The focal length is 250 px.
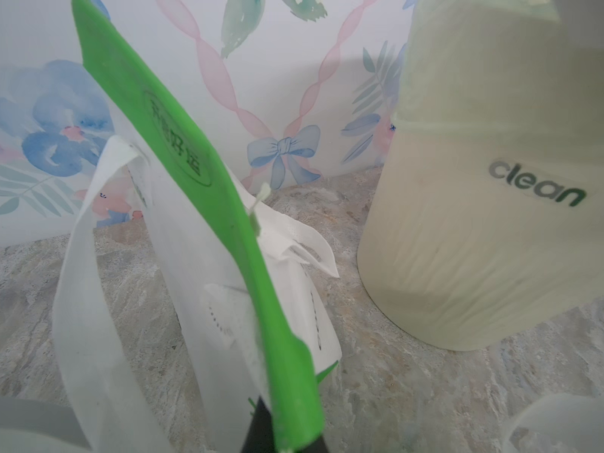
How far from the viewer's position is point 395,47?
44.5 centimetres

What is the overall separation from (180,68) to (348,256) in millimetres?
346

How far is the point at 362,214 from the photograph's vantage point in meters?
0.487

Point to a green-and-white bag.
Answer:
[179, 165]

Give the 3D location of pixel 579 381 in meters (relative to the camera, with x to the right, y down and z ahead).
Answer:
(0.336, 0.176, 0.329)

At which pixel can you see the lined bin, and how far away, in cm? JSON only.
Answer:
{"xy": [496, 242], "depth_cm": 20.6}

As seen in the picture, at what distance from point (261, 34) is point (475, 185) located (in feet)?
1.041

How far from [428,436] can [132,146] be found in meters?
0.357

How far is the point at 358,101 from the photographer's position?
47.9cm

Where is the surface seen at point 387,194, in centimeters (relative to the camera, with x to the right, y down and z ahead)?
(9.3, -3.2, 28.7)

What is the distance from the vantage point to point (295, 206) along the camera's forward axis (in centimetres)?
47.9

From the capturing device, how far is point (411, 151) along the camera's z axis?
0.749ft

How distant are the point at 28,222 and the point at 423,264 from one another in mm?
538

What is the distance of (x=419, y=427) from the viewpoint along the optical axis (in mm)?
273

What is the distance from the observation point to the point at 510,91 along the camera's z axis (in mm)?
151

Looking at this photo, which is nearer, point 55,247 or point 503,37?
point 503,37

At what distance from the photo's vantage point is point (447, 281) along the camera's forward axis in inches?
10.04

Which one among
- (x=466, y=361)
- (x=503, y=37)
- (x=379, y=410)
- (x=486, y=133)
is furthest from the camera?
(x=466, y=361)

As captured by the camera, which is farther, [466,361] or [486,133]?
[466,361]
